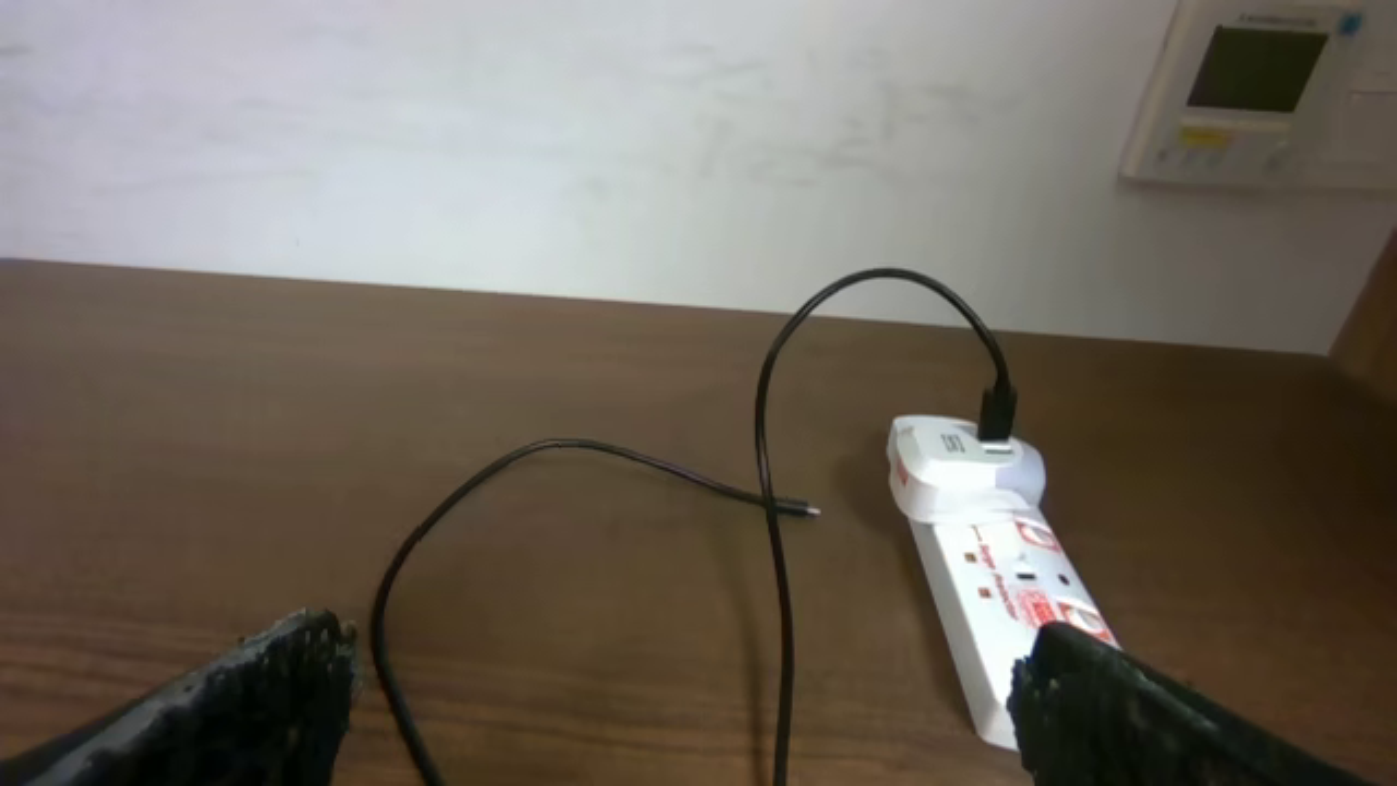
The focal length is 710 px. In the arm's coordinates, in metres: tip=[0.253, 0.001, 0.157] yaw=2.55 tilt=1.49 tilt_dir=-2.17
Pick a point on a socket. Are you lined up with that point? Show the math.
Socket: pixel (1016, 590)
Spot straight below the gripper: below the picture
Gap right in the picture ≈ 0.149 m
Gap up in the picture ≈ 0.163 m
Picture right, in the arm's axes = (cos(yaw), sin(yaw)) = (cos(2.55), sin(2.55)) = (-0.830, 0.558)
Picture up, in the arm's axes = (-sin(yaw), cos(yaw)) = (-0.558, -0.830)
Move = gap right · picture right + gap up · picture up = 0.149 · (-0.830, 0.558) + 0.163 · (-0.558, -0.830) = (-0.215, -0.052) m
Goal = tip + move = (0.253, 0.001) + (-0.215, -0.052) = (0.038, -0.051) m
Distance to move = √((-0.215)² + (-0.052)²) = 0.221 m
Lined up (within 0.02 m)? 0.221 ≥ 0.02, so no
